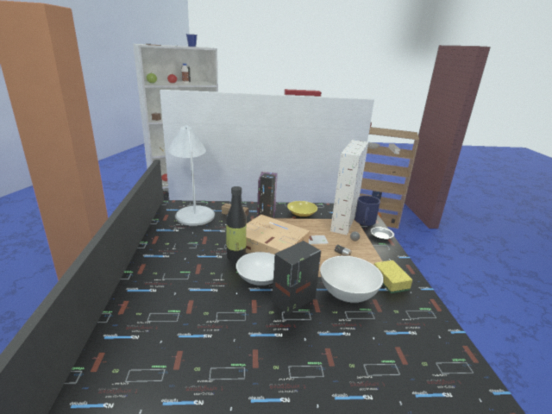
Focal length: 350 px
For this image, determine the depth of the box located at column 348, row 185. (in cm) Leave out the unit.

117.3

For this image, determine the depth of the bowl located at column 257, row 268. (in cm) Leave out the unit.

102.8

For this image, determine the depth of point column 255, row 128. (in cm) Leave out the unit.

152.8

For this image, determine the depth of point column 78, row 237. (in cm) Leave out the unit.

180.0

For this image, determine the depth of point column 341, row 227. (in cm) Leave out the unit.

124.3

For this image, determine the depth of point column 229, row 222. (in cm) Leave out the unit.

101.2

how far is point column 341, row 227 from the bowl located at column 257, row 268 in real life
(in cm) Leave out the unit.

37.7

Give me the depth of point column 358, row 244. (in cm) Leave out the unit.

119.3

